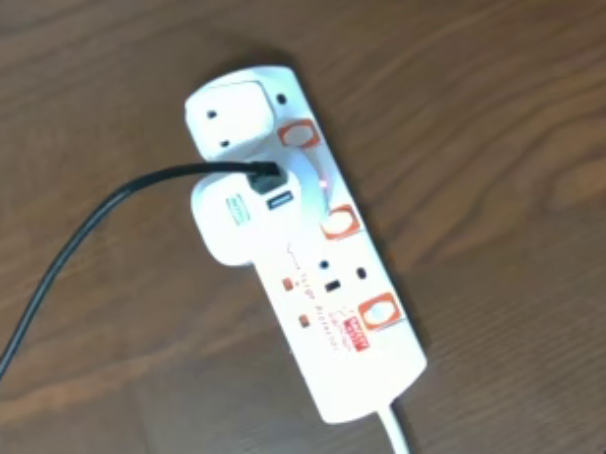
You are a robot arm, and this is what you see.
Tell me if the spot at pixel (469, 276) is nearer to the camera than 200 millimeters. no
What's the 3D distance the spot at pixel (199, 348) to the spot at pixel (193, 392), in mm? About 27 millimeters, straight-line.
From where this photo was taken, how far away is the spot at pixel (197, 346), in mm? Approximately 381 millimeters.
